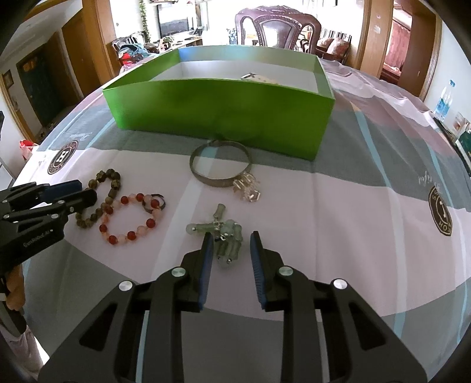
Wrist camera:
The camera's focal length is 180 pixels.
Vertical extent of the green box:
7.3 cm
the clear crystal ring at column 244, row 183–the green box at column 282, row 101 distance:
7.5 cm
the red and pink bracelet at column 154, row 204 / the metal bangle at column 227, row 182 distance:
6.6 cm
